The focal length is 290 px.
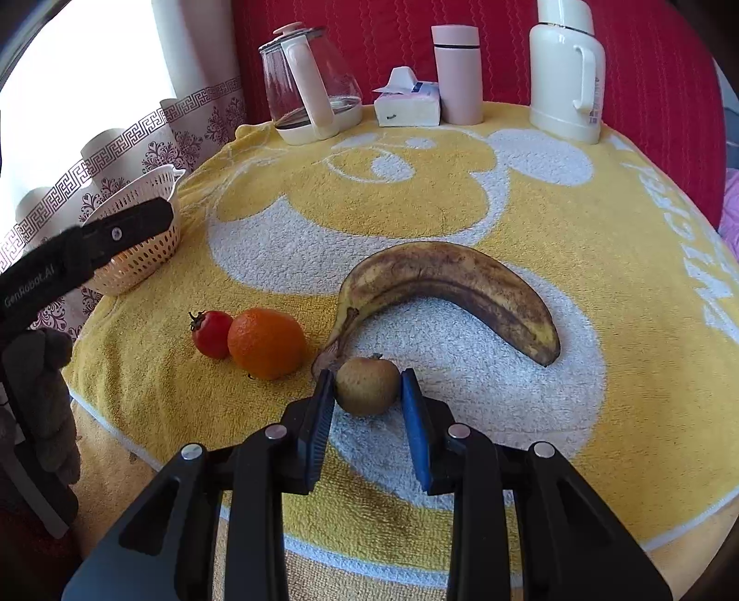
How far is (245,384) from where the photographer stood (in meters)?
0.143

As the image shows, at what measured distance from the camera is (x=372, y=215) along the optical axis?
0.728 ft

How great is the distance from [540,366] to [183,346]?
222 millimetres

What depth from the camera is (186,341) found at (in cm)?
17.3

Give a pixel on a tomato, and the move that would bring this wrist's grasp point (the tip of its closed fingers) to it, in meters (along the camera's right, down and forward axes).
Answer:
(212, 333), offset (-0.090, -0.020, 0.017)

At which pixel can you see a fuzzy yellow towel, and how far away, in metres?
(462, 208), 0.206 metres

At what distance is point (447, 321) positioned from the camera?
0.485ft

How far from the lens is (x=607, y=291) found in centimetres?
13.4

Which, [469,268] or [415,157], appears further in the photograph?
[415,157]

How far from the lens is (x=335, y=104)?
1.235 ft

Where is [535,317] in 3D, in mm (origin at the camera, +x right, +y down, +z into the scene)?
(77, 6, 114)

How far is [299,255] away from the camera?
0.208 m

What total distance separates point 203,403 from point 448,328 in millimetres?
146

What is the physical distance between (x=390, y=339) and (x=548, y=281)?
0.105 metres

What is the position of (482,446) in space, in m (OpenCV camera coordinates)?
(0.033, 0.040, 0.068)

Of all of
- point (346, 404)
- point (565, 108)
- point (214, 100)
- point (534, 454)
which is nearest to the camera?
point (534, 454)

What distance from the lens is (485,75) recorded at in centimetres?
51.5

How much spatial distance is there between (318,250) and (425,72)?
2.321 feet

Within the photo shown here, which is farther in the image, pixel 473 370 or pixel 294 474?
pixel 473 370
